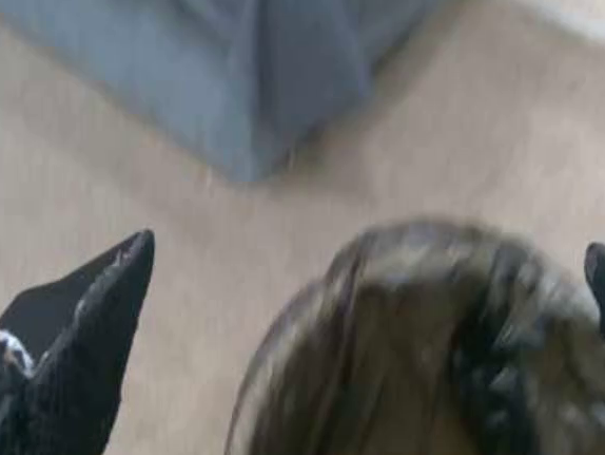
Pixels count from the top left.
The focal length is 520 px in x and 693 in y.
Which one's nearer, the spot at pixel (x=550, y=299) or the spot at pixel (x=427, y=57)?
the spot at pixel (x=550, y=299)

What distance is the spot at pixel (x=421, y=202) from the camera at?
71.7 cm

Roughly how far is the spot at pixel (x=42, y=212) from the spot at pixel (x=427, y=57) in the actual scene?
66.3 cm

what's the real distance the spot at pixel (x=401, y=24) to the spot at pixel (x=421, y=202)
20.7 cm

